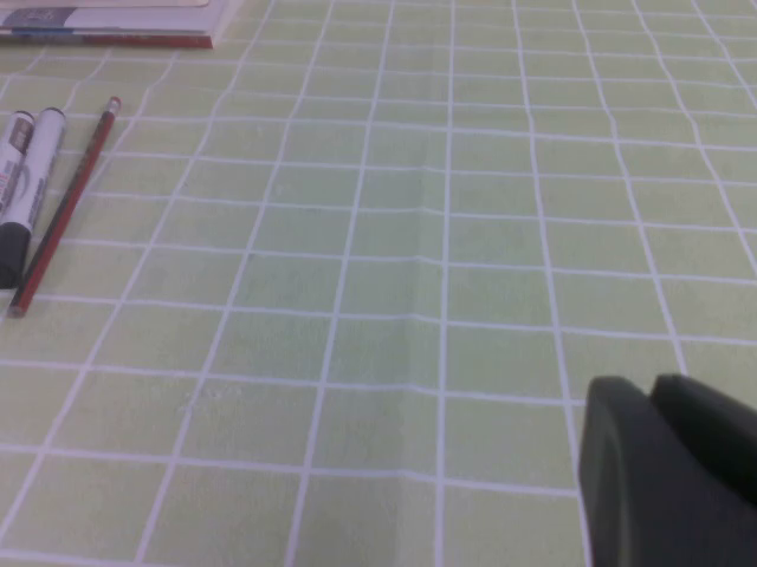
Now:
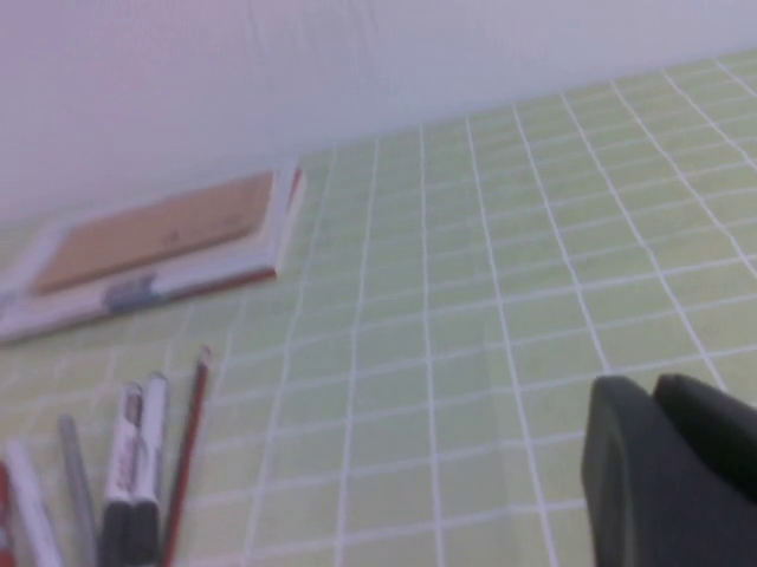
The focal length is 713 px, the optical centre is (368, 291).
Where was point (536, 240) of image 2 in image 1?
[501, 81]
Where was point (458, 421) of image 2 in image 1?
[379, 229]
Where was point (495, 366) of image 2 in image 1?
[429, 187]
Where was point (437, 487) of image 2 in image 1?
[342, 283]
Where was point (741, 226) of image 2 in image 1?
[705, 117]
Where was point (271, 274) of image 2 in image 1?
[206, 44]
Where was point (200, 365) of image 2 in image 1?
[106, 114]
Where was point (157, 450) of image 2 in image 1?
[41, 182]
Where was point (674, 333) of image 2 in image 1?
[616, 197]
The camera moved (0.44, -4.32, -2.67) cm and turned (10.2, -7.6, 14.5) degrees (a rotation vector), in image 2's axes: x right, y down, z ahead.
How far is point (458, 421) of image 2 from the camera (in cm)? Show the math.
In image 1: (379, 229)
Lens distortion: small
Corrected for the turn = (379, 229) rotated by (-10.2, 7.6, -14.5) degrees = (474, 342)
Parallax in y = 342 - 421 = -79 px
Pixels from centre = 342 - 291 = 51 px
Depth = (focal length · move down - pixels from centre · move ahead) / parallax = (713 · (-4.32) - 51 · (-2.67)) / (-79) = (-3080.16 - (-136.17)) / (-79) = -2943.99 / (-79) = 37.3 cm
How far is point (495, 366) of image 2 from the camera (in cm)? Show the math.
In image 1: (429, 187)
Lens distortion: small
Corrected for the turn = (429, 187) rotated by (-10.2, 7.6, -14.5) degrees = (511, 289)
Parallax in y = 289 - 366 = -77 px
Pixels from centre = 289 - 291 = -2 px
Depth = (focal length · move down - pixels from centre · move ahead) / parallax = (713 · (-4.32) - (-2) · (-2.67)) / (-77) = (-3080.16 - 5.34) / (-77) = -3085.5 / (-77) = 40.1 cm
